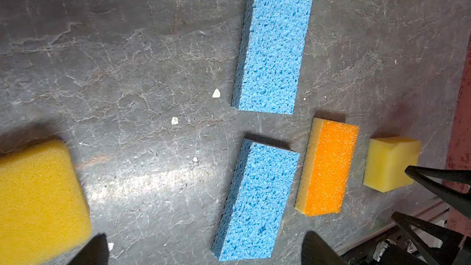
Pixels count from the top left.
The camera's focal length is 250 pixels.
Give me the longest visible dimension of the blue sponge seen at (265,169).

12.0 centimeters

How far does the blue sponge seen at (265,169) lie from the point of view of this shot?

26.9 centimeters

